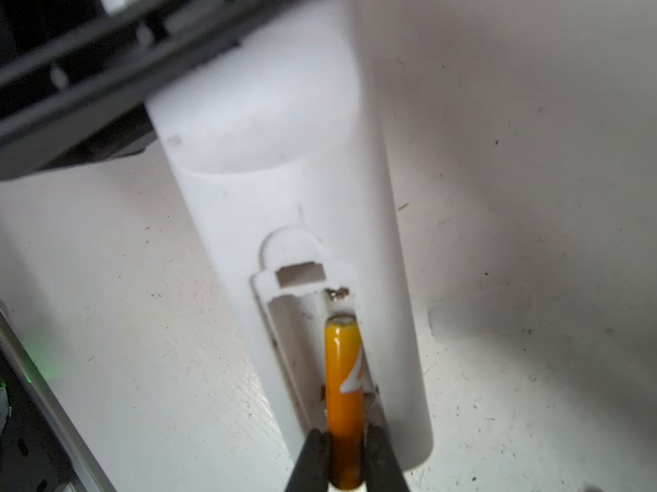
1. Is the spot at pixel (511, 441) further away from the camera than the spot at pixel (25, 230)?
nope
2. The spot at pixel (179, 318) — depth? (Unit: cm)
26.4 centimetres
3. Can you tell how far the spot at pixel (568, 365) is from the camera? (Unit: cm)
18.1 centimetres
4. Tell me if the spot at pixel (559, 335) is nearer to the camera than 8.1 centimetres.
nope
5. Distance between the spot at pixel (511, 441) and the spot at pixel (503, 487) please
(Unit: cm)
2.4 centimetres
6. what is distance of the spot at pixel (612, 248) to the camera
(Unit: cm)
18.5 centimetres
